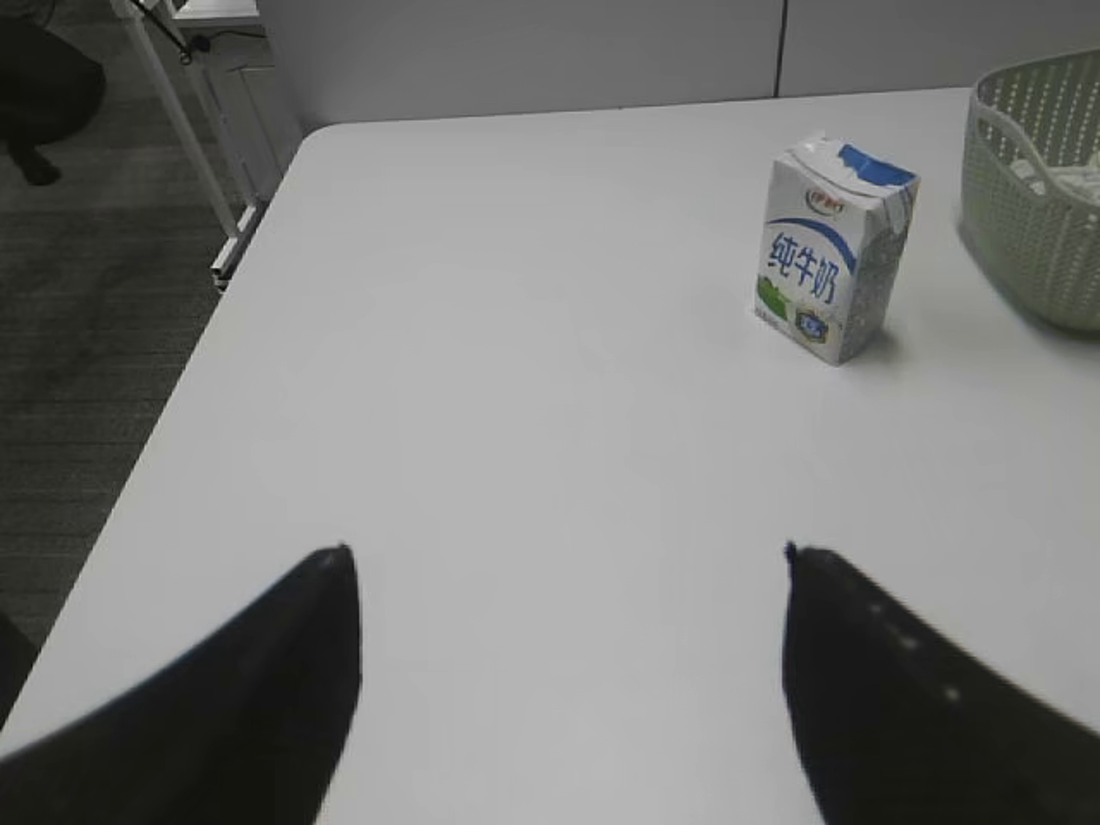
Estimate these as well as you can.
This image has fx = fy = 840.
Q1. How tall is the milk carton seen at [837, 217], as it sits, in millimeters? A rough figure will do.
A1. It stands 106 mm high.

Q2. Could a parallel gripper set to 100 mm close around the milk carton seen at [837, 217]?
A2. Yes.

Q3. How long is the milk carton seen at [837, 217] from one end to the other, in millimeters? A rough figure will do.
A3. I make the milk carton seen at [837, 217] about 106 mm.

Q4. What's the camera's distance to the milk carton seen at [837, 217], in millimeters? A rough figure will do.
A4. It's roughly 402 mm from the lens.

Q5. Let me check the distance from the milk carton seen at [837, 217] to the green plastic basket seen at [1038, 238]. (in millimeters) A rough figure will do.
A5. 111 mm or so.

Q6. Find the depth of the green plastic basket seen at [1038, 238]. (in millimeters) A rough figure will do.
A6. I'd estimate 426 mm.

